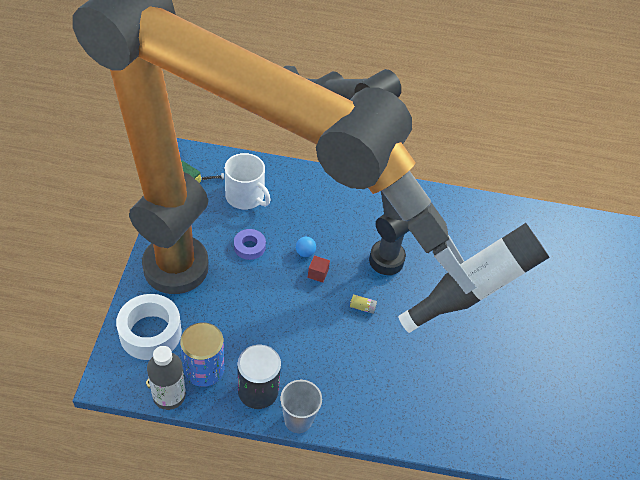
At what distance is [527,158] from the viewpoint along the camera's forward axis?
3.07m

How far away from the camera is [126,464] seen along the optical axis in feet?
7.07

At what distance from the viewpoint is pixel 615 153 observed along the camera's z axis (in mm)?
3132

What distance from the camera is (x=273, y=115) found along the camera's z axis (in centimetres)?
103.9

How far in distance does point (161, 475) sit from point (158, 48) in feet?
4.83

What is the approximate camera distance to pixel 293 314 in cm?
147.4

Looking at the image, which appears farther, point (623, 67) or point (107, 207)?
point (623, 67)

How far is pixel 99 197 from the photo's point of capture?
2.75m

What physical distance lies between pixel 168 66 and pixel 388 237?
58.7 centimetres

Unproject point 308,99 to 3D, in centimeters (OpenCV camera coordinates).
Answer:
(-1.6, -19.2, 102.3)

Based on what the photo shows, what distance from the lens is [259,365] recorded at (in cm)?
127.6

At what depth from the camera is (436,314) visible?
1.10m

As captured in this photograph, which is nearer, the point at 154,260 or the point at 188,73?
the point at 188,73

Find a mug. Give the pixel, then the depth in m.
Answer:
(247, 190), 1.581 m

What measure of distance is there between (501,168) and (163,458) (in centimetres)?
172.7

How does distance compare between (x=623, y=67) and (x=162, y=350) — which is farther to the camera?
(x=623, y=67)

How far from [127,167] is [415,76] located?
4.371ft

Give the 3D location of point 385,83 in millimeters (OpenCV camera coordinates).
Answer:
(112, -268, 1281)
